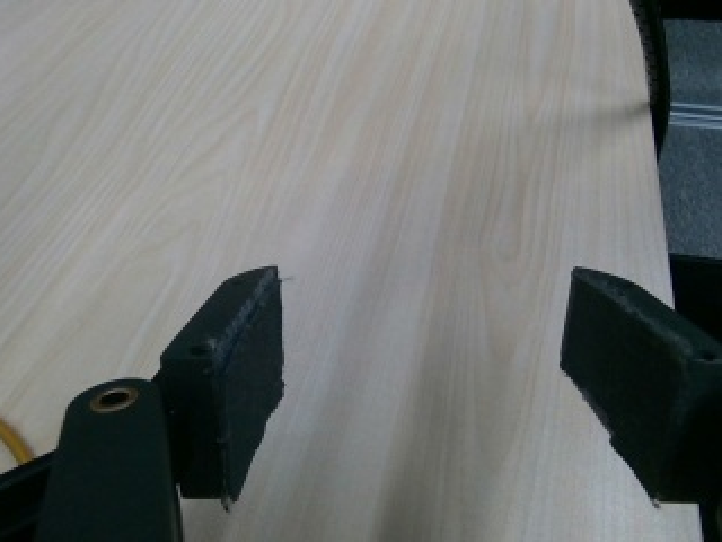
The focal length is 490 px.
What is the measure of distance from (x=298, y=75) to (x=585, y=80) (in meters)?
0.19

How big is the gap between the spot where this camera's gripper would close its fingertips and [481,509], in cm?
9.7

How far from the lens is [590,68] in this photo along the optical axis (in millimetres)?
308

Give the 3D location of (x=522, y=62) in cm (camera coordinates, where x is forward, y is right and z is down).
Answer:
(31.9, 10.7, -13.9)

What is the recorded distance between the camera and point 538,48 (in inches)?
12.88

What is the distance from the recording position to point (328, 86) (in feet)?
1.06

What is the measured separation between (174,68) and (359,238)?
0.709 feet

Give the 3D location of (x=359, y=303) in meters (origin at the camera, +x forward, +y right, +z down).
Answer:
(0.221, 0.000, 0.015)

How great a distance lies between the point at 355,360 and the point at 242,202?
115 millimetres

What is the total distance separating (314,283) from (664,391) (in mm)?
172

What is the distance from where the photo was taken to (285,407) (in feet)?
0.64

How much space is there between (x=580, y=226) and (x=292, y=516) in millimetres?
181

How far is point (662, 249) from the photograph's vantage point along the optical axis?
221 mm

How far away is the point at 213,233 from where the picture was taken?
0.26 m

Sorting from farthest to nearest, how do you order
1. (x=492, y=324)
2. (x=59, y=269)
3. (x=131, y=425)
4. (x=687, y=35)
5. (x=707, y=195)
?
(x=687, y=35) → (x=707, y=195) → (x=59, y=269) → (x=492, y=324) → (x=131, y=425)

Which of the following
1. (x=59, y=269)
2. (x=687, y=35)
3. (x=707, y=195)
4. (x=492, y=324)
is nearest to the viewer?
(x=492, y=324)

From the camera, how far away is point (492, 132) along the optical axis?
0.28m

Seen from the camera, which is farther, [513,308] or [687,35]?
[687,35]

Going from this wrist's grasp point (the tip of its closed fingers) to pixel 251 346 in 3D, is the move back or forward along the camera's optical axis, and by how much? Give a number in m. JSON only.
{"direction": "back", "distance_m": 0.027}

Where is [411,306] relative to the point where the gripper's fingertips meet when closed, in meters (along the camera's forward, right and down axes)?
(0.105, 0.008, 0.009)

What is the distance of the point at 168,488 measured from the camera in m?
0.05

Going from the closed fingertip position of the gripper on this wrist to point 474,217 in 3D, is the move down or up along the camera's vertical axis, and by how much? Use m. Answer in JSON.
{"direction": "up", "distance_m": 0.033}

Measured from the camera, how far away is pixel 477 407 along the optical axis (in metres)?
0.19

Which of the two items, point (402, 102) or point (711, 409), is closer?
point (711, 409)

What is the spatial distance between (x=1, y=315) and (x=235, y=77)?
0.20m

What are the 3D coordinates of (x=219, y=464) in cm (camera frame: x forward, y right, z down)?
(7.4, -2.1, 2.9)

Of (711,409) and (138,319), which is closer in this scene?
(711,409)
